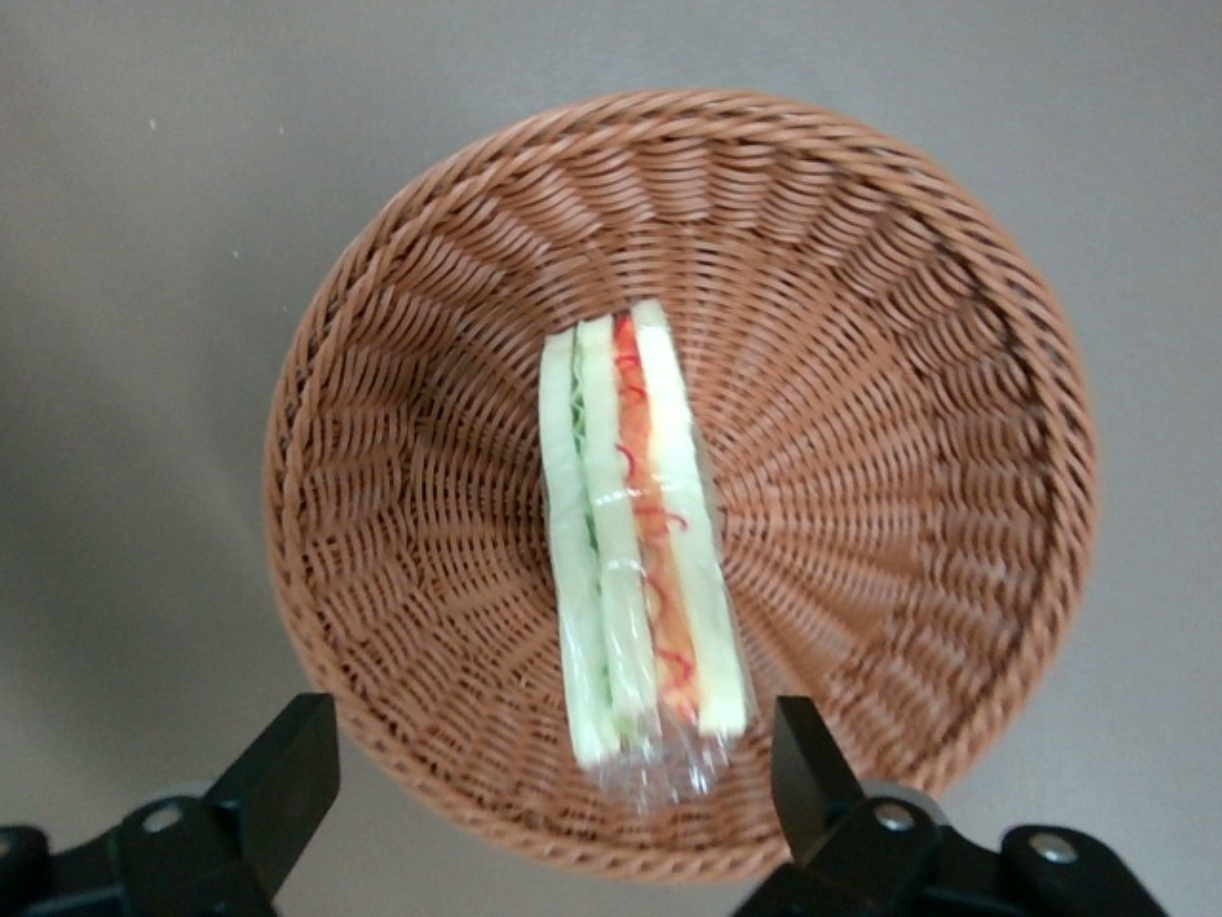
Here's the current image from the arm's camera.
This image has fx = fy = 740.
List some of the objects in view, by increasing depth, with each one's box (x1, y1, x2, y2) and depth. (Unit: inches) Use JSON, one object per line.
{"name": "wrapped sandwich", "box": [540, 300, 754, 806], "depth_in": 7.9}
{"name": "brown wicker basket", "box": [265, 92, 1096, 881], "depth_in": 11.6}

